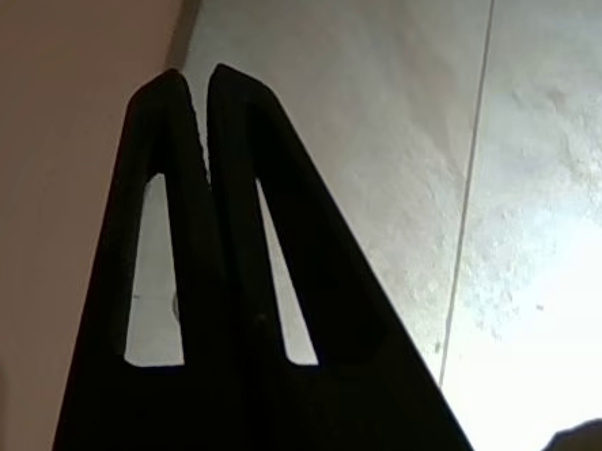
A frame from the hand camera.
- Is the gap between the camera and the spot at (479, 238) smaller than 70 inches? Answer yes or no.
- Yes.
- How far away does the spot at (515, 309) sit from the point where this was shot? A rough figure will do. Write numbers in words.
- Thirty-five inches.
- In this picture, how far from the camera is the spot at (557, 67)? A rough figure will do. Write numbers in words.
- Thirty-nine inches.
